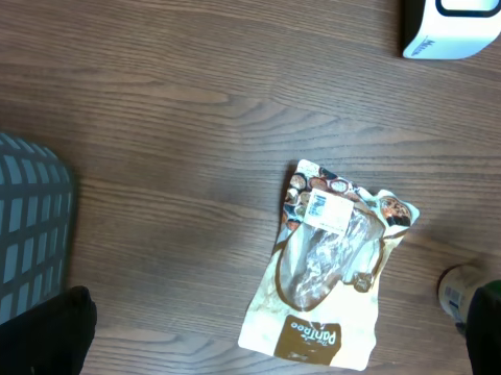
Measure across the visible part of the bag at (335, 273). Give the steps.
True span ≈ 13.0 cm
Edges: (273, 253), (377, 288)
Apparent span = √((377 − 273)² + (288 − 253)²) = 110 px
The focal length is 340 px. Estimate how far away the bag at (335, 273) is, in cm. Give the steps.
Distance = focal length × true span ÷ apparent span = 340 × 13.0 ÷ 110 = 40.2 cm
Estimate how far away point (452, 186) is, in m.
0.412
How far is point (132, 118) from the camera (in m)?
0.379
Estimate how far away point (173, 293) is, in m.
0.391
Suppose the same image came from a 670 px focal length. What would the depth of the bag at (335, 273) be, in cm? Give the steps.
Distance = focal length × true span ÷ apparent span = 670 × 13.0 ÷ 110 = 79.2 cm
